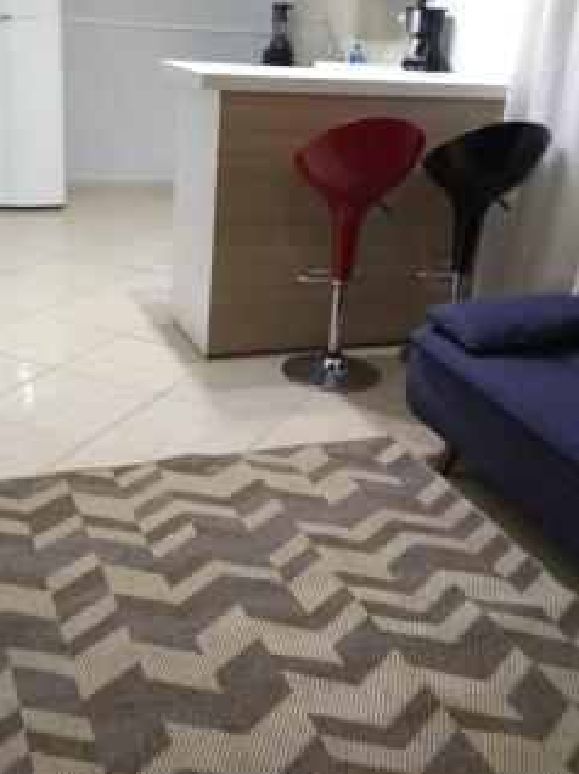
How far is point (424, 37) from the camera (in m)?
3.852
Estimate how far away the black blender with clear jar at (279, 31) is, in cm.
534.4
